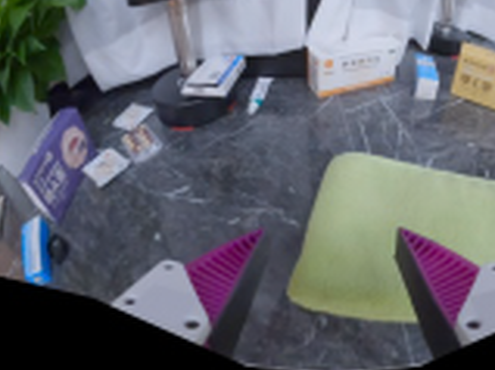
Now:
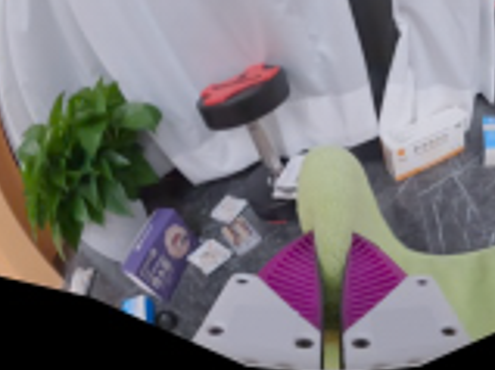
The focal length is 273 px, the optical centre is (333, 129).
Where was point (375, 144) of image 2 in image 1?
[300, 54]
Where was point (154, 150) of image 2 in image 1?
[71, 51]
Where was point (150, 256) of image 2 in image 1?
[45, 161]
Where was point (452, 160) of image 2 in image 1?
[381, 87]
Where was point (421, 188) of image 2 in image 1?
[346, 106]
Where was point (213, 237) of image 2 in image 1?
[112, 147]
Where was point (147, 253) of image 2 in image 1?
[43, 156]
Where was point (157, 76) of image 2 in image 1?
out of view
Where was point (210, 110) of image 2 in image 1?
out of view
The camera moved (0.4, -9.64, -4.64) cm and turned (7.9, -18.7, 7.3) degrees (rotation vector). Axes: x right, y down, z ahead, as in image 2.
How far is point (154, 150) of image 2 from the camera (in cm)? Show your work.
In image 1: (71, 51)
Lens distortion: too large to triangulate
Depth: about 57.8 cm
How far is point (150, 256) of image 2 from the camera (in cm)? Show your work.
In image 1: (45, 161)
Lens distortion: too large to triangulate
Depth: about 36.1 cm
